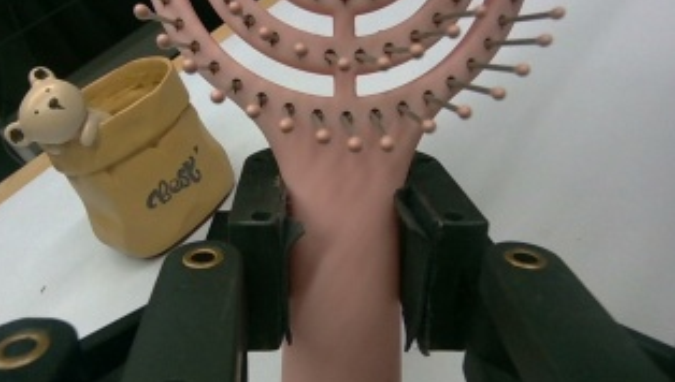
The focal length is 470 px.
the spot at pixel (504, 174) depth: 21.7 centimetres
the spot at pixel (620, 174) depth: 19.9 centimetres
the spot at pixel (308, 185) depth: 9.7 centimetres
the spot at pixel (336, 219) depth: 9.6 centimetres
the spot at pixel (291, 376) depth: 9.7 centimetres
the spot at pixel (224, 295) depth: 6.7 centimetres
